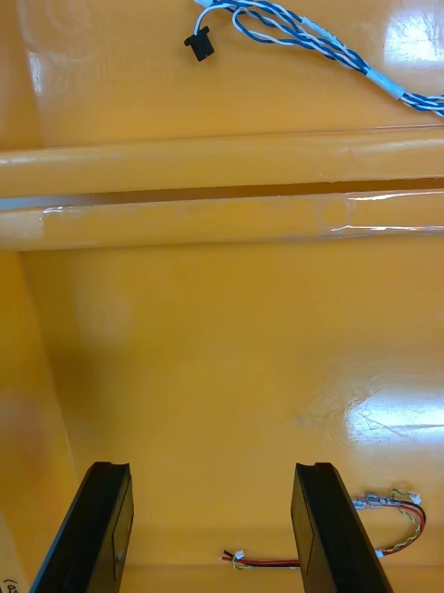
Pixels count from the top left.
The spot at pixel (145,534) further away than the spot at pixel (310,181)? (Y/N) Y.
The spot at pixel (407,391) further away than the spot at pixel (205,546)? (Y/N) N.
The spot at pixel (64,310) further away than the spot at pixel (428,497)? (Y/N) N.
